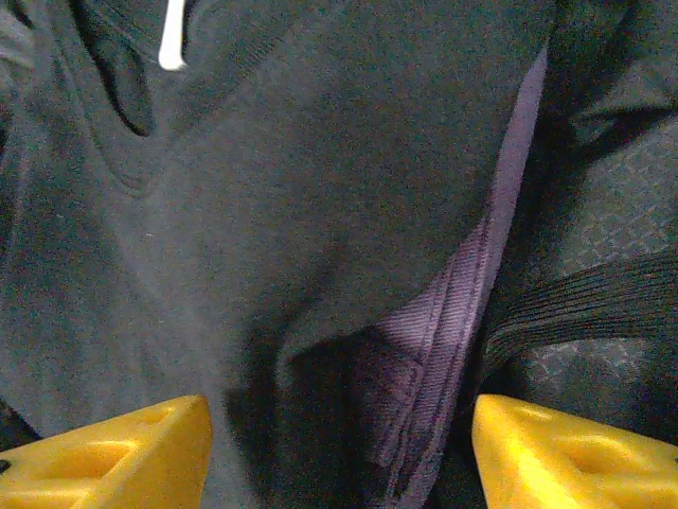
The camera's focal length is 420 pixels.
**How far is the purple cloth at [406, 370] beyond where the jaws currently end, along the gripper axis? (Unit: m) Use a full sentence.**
The fingertips would draw even with the purple cloth after a forward move of 0.024 metres.

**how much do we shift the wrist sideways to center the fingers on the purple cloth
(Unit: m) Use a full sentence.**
The left/right displacement of the purple cloth relative to the tool tip is 0.018 metres right.

